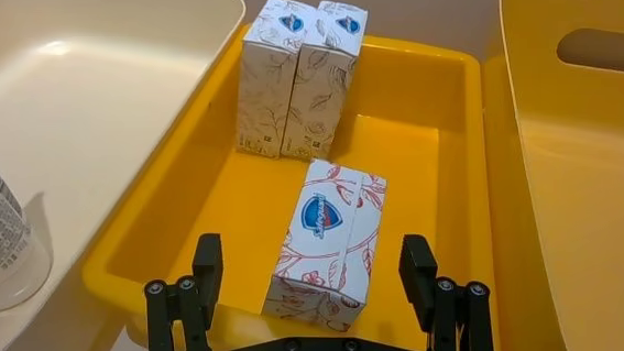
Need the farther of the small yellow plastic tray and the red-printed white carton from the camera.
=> The small yellow plastic tray is more distant.
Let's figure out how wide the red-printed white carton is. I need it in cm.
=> My estimate is 3.4 cm.
